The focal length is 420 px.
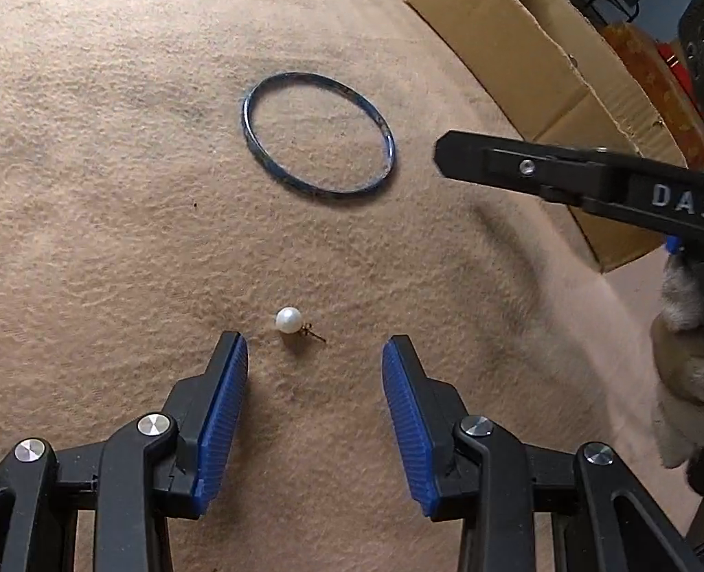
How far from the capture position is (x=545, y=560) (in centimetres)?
15.8

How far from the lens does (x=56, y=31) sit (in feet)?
0.416

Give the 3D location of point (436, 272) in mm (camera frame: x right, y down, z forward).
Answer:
(36, -5, 177)

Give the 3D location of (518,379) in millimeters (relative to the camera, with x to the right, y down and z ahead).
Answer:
(76, 44, 181)

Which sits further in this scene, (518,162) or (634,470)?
(634,470)

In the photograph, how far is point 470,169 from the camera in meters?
0.150

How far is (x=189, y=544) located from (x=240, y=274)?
90 millimetres

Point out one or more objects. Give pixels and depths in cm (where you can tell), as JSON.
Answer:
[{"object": "thin dark bangle", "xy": [319, 134]}, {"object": "tan blanket", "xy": [34, 218], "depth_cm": 10.7}, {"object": "pearl earring", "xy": [289, 319], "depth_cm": 13.4}]

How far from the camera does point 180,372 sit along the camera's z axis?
0.118 m

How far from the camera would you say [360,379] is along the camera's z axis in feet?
0.475

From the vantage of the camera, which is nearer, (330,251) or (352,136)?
(330,251)

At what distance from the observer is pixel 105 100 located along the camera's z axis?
13.1 cm

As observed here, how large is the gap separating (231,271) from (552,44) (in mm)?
215

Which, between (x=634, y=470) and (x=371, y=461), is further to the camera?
(x=634, y=470)

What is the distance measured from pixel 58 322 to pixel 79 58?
0.111 metres

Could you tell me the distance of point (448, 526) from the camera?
0.467 ft

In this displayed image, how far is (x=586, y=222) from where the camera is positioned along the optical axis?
242 millimetres

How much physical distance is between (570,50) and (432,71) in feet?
0.668
